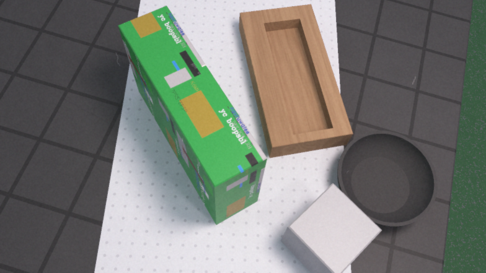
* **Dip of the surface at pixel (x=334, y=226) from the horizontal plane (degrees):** 0
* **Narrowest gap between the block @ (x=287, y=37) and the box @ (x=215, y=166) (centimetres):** 3.1
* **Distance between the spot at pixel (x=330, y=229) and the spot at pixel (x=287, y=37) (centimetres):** 21.3
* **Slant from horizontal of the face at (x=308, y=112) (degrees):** 0
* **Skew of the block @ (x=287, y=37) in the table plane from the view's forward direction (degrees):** 16
